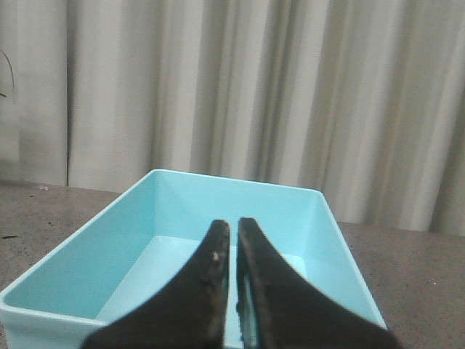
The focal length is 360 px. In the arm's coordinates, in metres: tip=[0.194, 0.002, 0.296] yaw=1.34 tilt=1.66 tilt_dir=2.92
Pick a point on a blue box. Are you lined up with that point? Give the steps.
Blue box: at (128, 251)
Spot straight below the gripper: below the image
Gap right in the image ≈ -0.087 m
Gap up in the image ≈ 0.269 m
Image right, in the arm's axes = (cos(yaw), sin(yaw)) = (cos(1.34), sin(1.34)) = (0.229, 0.973)
Image up, in the arm's axes = (-sin(yaw), cos(yaw)) = (-0.973, 0.229)
Move = gap right × image right + gap up × image up = -0.087 × (0.229, 0.973) + 0.269 × (-0.973, 0.229) = (-0.282, -0.023) m
Target = tip + move = (0.194, 0.002) + (-0.282, -0.023) = (-0.088, -0.021) m
Distance to move = √((-0.282)² + (-0.023)²) = 0.283 m
Lined up (within 0.02 m)? 0.283 ≥ 0.02, so no
